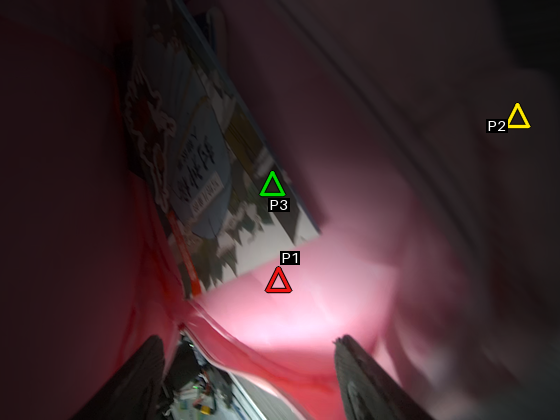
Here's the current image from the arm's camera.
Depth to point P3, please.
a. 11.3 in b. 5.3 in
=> b
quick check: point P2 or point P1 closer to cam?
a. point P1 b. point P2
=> b
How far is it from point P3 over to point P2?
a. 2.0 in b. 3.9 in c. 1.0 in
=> b
